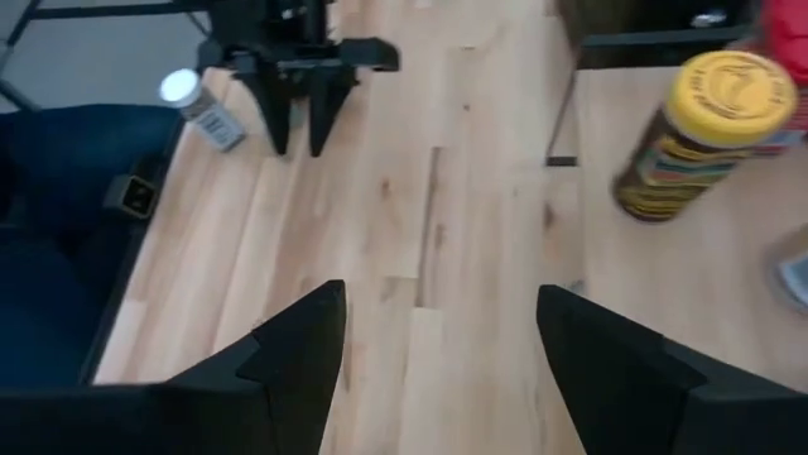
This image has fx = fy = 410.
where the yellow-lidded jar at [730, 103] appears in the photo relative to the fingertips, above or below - above
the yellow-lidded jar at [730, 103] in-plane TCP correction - right 13.7 cm / up 4.5 cm
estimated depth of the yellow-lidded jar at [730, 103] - 18.5 cm
